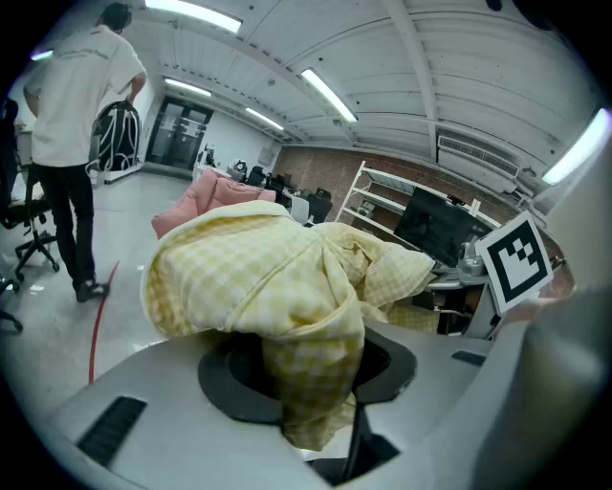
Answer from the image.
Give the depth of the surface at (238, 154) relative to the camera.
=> 4.811 meters.
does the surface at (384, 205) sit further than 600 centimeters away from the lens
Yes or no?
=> No.
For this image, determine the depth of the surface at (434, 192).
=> 1.427 meters.
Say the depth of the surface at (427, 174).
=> 2.129 meters.
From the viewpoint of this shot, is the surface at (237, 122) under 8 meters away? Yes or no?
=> Yes.
